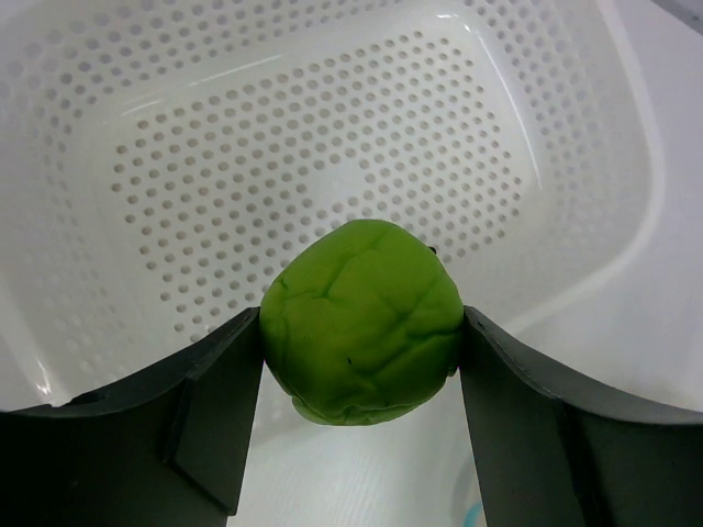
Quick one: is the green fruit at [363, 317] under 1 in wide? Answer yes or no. no
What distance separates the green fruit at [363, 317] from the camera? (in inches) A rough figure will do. 5 in
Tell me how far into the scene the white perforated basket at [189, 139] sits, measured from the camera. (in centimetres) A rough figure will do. 28 cm
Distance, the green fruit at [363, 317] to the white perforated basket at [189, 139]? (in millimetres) 217 mm
